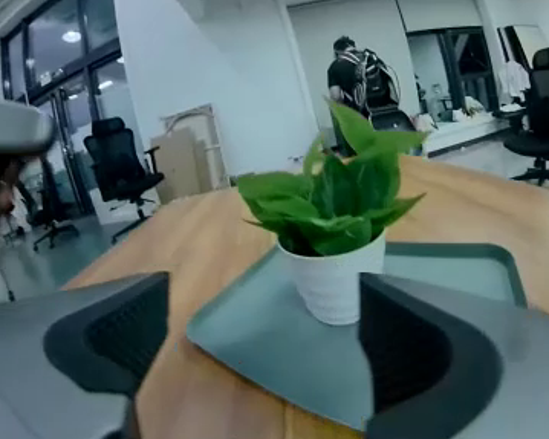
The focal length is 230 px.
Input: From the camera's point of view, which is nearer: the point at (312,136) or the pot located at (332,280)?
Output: The pot located at (332,280)
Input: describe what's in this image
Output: A gripper is reaching toward a leafy green plant in a white pot on a grey-green tray, with office chairs and a person in the background.
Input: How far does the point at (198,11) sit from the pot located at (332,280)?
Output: 3.36 m
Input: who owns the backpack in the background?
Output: Can't tell who owns it from the photo.
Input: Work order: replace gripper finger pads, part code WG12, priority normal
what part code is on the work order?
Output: The part code is WG12.
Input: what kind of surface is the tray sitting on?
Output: a wooden tabletop
